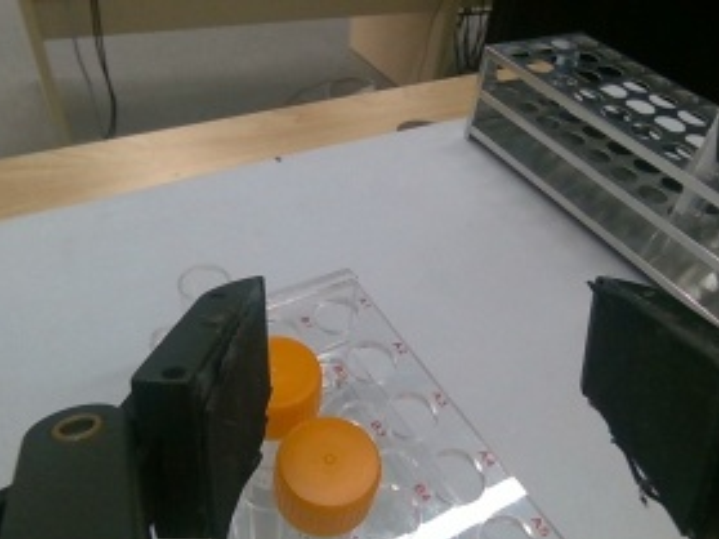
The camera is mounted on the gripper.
The breadth of the orange caps at <328, 460> is about 20 millimeters.
Of the orange caps at <328, 460> and the metal rack at <650, 143>, the one nearer the lens is the orange caps.
